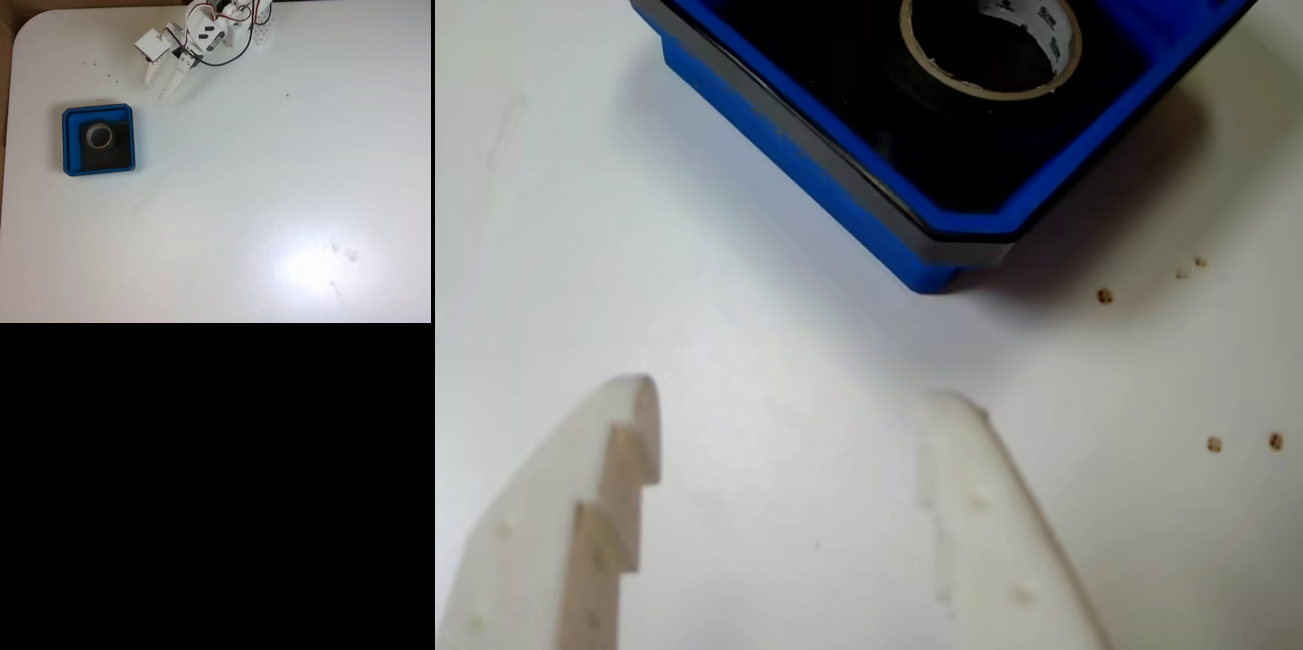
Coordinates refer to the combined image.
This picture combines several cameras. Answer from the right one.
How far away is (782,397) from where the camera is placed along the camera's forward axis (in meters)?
0.189

